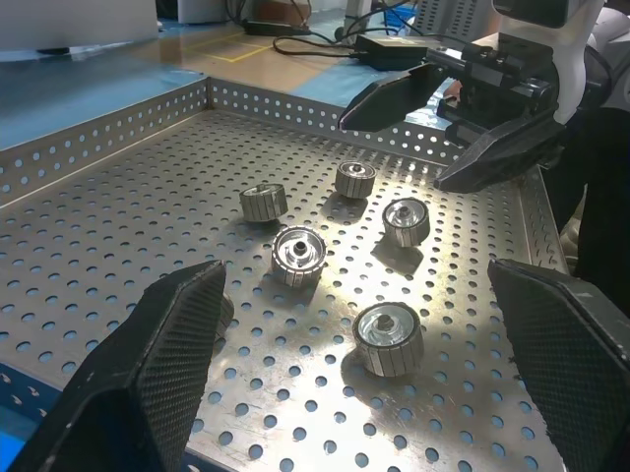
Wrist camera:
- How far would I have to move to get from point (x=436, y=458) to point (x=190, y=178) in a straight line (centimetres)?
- 30.9 cm
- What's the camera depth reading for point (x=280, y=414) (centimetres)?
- 18.9 cm
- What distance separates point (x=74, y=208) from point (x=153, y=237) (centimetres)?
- 8.1 cm
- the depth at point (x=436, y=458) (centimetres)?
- 17.9 cm
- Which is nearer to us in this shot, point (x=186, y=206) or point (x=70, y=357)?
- point (x=70, y=357)
